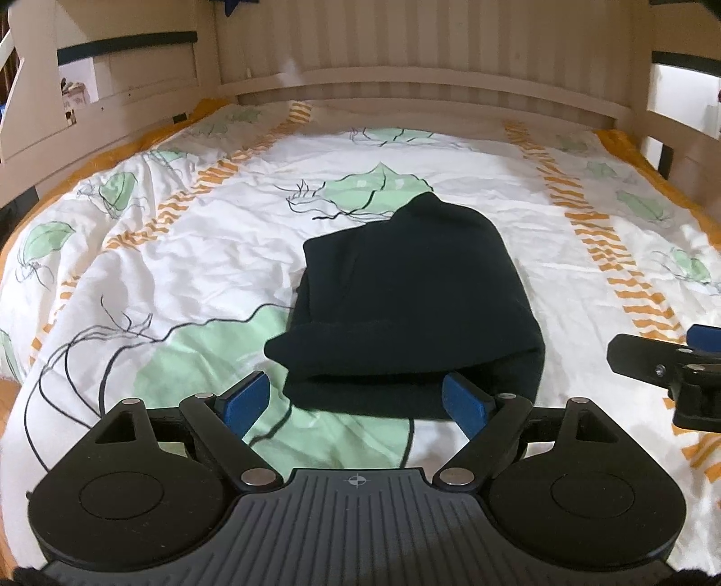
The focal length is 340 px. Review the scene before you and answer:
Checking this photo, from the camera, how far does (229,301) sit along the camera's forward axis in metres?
0.320

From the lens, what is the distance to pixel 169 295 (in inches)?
12.66

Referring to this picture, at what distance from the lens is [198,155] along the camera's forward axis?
29.51 inches

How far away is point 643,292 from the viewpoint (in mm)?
324

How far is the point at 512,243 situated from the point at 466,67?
0.997 meters

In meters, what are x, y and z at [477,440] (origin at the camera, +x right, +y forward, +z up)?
(0.029, 0.074, -0.034)

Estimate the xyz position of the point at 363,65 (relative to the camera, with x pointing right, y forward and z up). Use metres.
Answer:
(0.016, 1.056, 0.917)

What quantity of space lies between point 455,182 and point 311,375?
0.538 m

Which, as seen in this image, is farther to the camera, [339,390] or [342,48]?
[342,48]

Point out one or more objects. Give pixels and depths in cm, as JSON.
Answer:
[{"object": "dark folded garment", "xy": [410, 298], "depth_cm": 23.5}, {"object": "cream slatted headboard", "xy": [406, 59], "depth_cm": 101.0}]

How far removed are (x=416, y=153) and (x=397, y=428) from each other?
688 millimetres

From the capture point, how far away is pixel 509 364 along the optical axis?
19.3cm

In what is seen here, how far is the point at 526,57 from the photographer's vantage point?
878 millimetres

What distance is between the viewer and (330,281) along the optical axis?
26.7 cm

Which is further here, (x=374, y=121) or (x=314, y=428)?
(x=374, y=121)

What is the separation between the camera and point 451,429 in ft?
0.677

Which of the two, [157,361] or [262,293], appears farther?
[262,293]

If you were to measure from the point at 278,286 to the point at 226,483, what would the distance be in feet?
0.993
